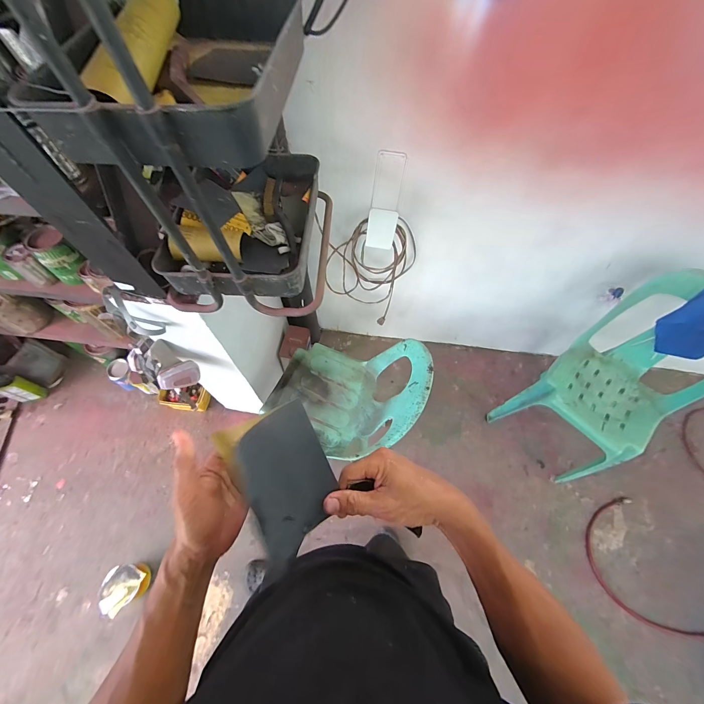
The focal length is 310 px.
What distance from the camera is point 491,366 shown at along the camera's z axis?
64.30 inches

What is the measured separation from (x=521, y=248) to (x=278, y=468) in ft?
4.059

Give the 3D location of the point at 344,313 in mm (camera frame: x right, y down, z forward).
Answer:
(-39, -206, 1665)

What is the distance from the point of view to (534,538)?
4.202ft

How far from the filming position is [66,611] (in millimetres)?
1179

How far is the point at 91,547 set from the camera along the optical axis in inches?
49.68

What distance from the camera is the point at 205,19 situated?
22.63 inches

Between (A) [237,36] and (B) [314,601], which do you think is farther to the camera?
(A) [237,36]

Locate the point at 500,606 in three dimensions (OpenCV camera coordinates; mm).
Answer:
(149, 256, 316)

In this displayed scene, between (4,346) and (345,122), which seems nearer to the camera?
(345,122)

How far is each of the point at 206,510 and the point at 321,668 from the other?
0.176 metres

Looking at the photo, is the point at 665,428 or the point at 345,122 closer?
the point at 345,122

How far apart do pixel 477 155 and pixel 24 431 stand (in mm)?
2173

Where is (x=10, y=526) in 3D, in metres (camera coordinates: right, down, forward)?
(-1.437, 0.737, 1.323)

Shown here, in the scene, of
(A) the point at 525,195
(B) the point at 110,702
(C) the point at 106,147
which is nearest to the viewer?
(B) the point at 110,702

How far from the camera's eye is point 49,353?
1.470m

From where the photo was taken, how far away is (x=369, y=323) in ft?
5.514

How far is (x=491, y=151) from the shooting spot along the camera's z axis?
878 mm

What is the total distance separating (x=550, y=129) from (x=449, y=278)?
1.982 ft

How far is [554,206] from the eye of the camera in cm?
102.3

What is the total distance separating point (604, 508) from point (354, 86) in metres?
1.768

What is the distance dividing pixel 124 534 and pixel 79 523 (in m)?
0.227

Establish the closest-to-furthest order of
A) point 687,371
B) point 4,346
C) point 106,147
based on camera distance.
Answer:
point 106,147, point 4,346, point 687,371
